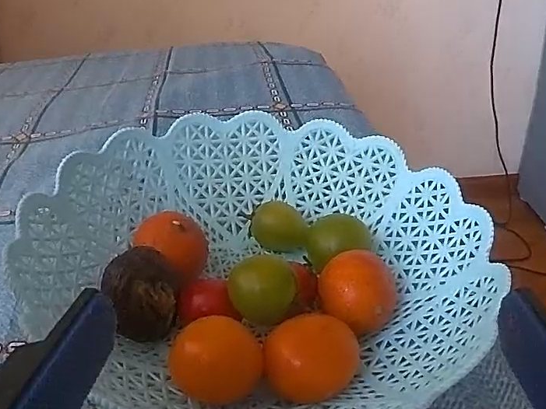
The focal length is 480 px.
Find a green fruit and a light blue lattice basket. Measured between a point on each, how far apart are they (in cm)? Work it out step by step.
Green fruit: pixel (262, 287), depth ~ 18.7 cm
Light blue lattice basket: pixel (210, 171), depth ~ 28.6 cm
Offset across the image ~ 5.9 cm
Depth offset = 28.6 - 18.7 = 9.9 cm
Straight-line distance = sqrt(offset across the image**2 + depth offset**2) = sqrt(5.9**2 + 9.9**2) = 11.5 cm
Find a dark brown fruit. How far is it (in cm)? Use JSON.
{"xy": [141, 283], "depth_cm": 18.3}
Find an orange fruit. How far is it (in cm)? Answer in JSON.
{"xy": [309, 350], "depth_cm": 16.8}
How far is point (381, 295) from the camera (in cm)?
20.1
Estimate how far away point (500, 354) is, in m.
0.203
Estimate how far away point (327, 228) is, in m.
0.243
